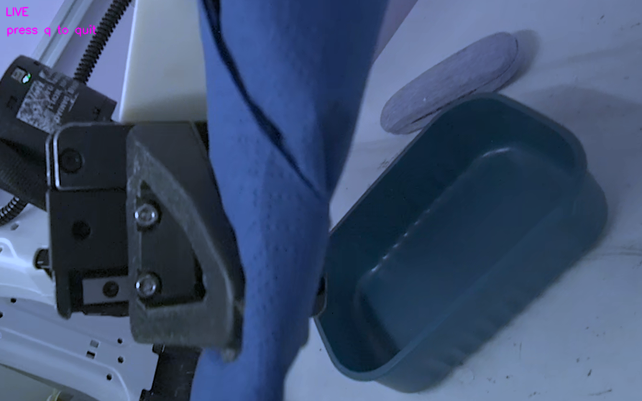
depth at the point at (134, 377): 443 millimeters
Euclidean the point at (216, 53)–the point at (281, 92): 17 millimeters
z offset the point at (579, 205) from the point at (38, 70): 160 millimeters
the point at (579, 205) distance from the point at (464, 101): 141 millimeters
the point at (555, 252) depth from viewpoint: 384 millimeters
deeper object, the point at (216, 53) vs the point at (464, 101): the point at (464, 101)
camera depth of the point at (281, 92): 77 millimeters
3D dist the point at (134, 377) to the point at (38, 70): 324 millimeters
